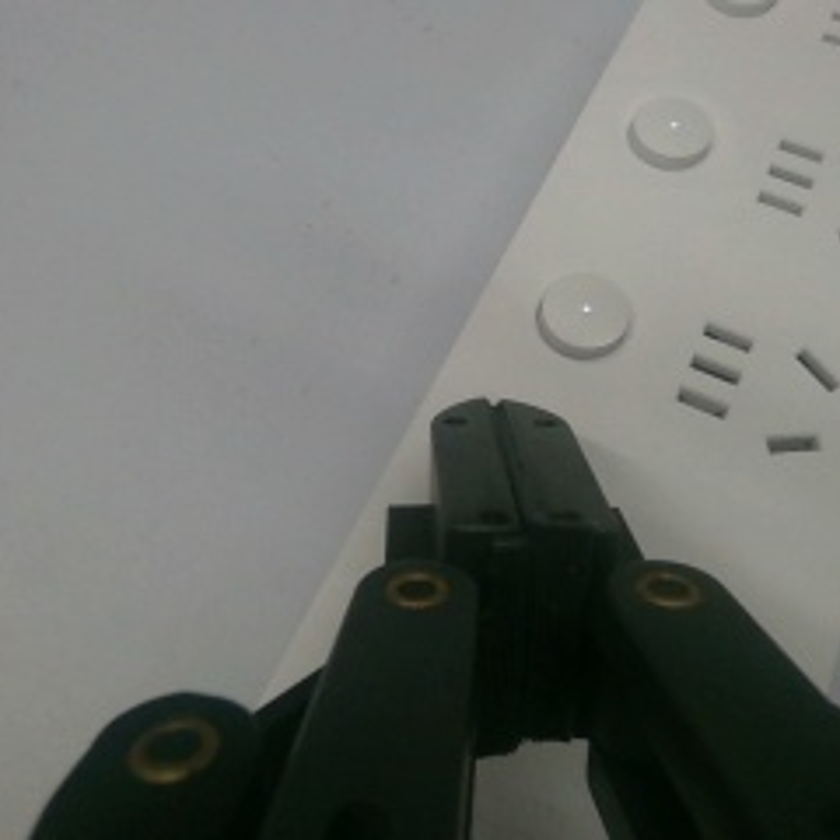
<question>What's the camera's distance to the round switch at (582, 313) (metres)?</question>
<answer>0.129</answer>
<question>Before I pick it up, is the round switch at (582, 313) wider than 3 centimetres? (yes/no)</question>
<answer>No</answer>
